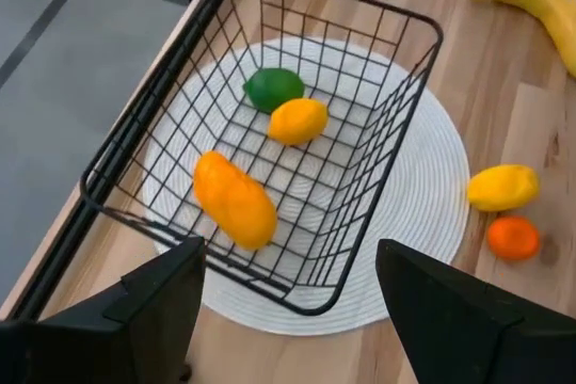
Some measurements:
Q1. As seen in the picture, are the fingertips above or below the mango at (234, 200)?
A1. Below.

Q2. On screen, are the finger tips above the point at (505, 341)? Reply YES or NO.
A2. YES.

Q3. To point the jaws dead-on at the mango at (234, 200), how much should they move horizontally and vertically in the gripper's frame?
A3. 43 mm left, then 64 mm down.

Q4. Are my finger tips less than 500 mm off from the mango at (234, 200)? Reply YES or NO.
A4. YES.

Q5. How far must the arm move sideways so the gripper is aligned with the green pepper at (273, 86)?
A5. 4 mm left.

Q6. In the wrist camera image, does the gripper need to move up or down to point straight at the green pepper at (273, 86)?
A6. Up.

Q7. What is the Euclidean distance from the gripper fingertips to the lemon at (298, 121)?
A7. Around 276 mm.

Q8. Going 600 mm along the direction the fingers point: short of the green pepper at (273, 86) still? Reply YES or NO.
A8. NO.

